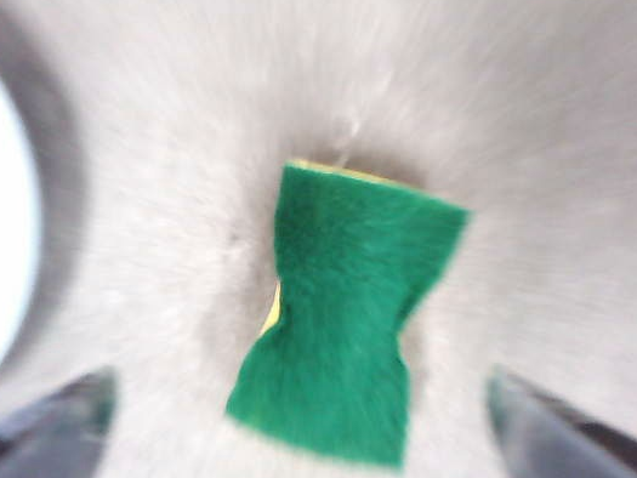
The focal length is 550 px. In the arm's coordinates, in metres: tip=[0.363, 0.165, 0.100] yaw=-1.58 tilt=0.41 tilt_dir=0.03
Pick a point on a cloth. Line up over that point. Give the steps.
Cloth: at (348, 309)
Spot straight below the gripper: (304, 353)
Error right in the image ≈ 0.015 m
Error up in the image ≈ 0.015 m
Image right, in the arm's axes = (cos(yaw), sin(yaw)) = (cos(-1.58), sin(-1.58)) = (-0.009, -1.000)
Image up, in the arm's axes = (-sin(yaw), cos(yaw)) = (1.000, -0.009)
Move = error right · image right + error up · image up = 0.015 · (-0.009, -1.000) + 0.015 · (1.000, -0.009) = (0.015, -0.015) m
Target = tip + move = (0.363, 0.165) + (0.015, -0.015) = (0.378, 0.150) m
Length of the move = √(0.015² + (-0.015)²) = 0.021 m
Lined up to begin with (within 0.02 m)? 0.021 ≥ 0.02, so no
